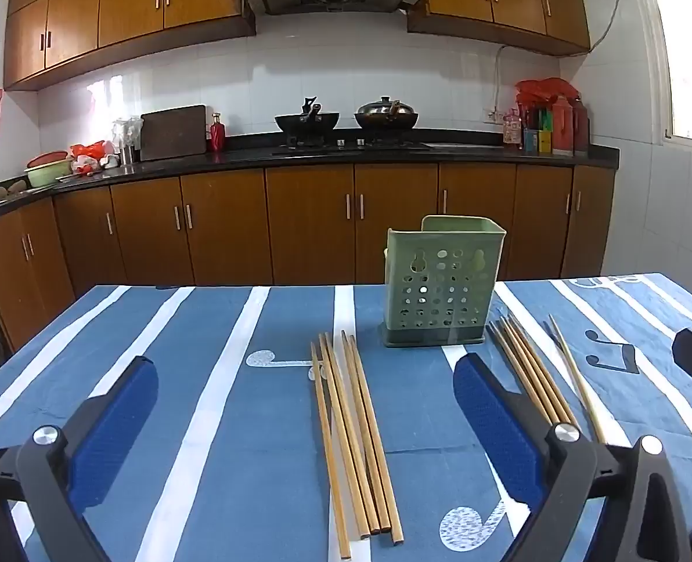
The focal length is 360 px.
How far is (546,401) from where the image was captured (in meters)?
0.31

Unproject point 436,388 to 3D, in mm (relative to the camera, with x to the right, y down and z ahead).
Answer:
(96, 111, 351)

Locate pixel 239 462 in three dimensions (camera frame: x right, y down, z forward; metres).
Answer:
(-0.084, 0.153, 0.260)

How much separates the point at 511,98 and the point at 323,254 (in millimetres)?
1596

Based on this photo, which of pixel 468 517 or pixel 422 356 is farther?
pixel 422 356

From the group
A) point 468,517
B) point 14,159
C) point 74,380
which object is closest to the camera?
point 468,517

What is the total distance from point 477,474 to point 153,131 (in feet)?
7.13

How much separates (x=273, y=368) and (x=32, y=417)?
11.40 inches

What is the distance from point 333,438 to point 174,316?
1.020 feet

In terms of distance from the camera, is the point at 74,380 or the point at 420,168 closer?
the point at 74,380

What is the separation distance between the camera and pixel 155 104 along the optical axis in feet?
5.64

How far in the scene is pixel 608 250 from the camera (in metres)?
1.71

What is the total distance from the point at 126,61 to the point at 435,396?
2.38 meters

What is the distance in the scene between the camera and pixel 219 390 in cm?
34.3

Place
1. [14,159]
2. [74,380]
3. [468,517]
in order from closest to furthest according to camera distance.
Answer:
[468,517] < [74,380] < [14,159]

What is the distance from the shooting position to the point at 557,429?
0.07 metres

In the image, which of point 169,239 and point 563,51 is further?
point 563,51

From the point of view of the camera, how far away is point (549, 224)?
1640mm

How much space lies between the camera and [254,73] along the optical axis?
1.73 metres

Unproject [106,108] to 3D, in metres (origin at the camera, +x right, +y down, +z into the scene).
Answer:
(-1.485, -1.084, 1.675)

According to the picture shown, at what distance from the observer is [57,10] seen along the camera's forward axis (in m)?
1.05

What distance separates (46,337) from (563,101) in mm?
2349

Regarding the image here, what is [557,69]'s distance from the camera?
5.972ft
